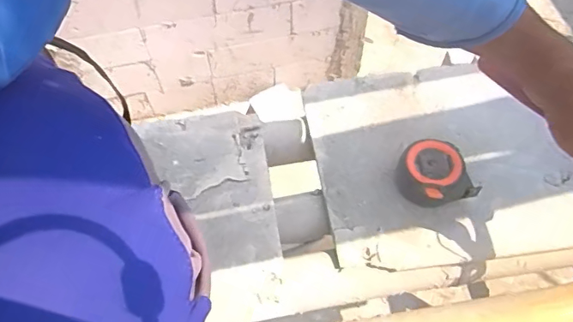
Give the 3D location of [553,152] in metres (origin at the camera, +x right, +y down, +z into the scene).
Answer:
(0.306, -0.009, 0.574)

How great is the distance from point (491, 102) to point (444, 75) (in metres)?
0.07

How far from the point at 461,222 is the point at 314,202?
15.8 centimetres

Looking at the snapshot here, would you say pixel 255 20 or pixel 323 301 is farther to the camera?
pixel 255 20

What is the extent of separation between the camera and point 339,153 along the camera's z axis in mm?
580

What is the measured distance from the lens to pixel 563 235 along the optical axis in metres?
0.53

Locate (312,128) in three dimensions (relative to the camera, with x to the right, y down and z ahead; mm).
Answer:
(31, -39, 598)

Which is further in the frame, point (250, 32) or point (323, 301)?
point (250, 32)

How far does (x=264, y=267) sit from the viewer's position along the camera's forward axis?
0.52 m

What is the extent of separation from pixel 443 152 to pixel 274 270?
0.22 metres

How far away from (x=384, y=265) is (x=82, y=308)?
41.6 cm

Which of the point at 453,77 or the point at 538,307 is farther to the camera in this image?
the point at 453,77

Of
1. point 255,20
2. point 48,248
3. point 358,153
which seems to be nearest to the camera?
point 48,248

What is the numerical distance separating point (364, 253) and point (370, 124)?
0.16 m

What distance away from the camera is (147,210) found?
7.26 inches

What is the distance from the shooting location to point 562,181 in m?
0.56

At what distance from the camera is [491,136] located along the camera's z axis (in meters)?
0.59

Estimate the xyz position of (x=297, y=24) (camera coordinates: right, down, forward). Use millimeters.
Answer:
(43, -549, 2010)

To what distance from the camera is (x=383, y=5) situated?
336 millimetres

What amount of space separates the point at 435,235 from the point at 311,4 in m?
1.57

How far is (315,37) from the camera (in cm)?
208.9

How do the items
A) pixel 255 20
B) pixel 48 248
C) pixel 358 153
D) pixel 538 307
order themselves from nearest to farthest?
1. pixel 48 248
2. pixel 538 307
3. pixel 358 153
4. pixel 255 20

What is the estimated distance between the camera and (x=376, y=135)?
0.59m
